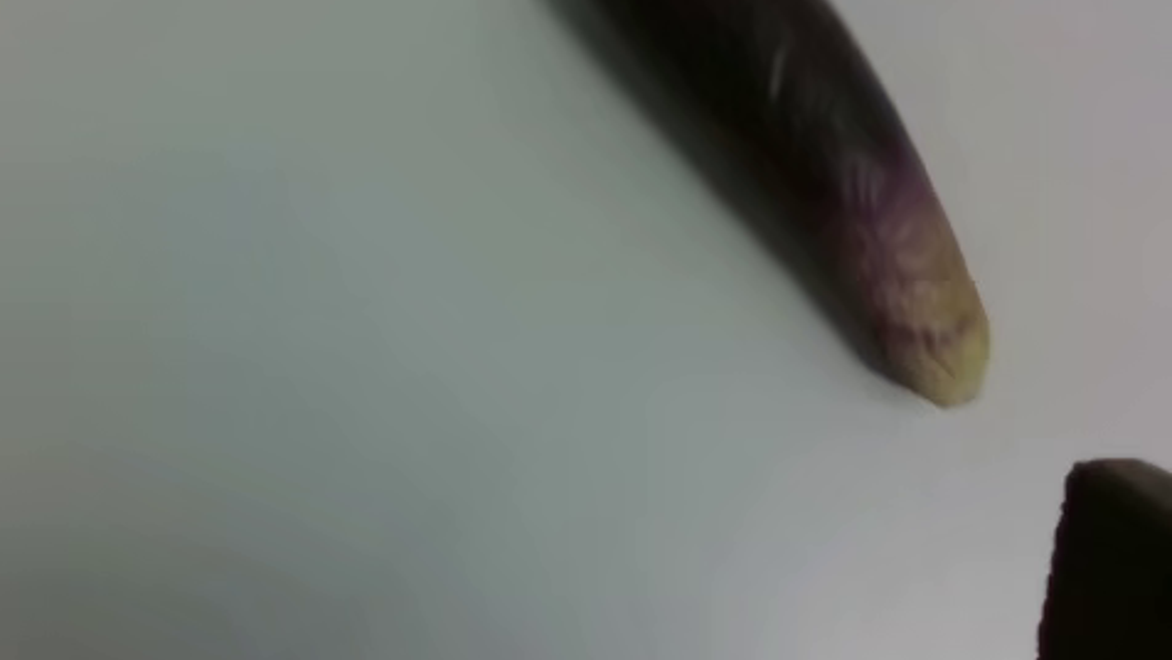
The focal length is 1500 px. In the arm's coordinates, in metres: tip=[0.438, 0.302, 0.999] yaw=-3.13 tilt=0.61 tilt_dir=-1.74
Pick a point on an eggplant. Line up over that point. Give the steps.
Eggplant: pixel (779, 119)
Spot straight below the gripper: (279, 552)
Error right in the image ≈ 0.115 m
Error up in the image ≈ 0.096 m
Image right, in the arm's axes = (cos(yaw), sin(yaw)) = (cos(-3.13), sin(-3.13)) = (-1.000, -0.012)
Image up, in the arm's axes = (-sin(yaw), cos(yaw)) = (0.012, -1.000)
Move = error right · image right + error up · image up = 0.115 · (-1.000, -0.012) + 0.096 · (0.012, -1.000) = (-0.114, -0.097) m
New position = tip + move = (0.438, 0.302) + (-0.114, -0.097) = (0.324, 0.205) m
Length of the move = √((-0.114)² + (-0.097)²) = 0.150 m
Lined up to begin with (within 0.02 m)? 0.150 ≥ 0.02, so no
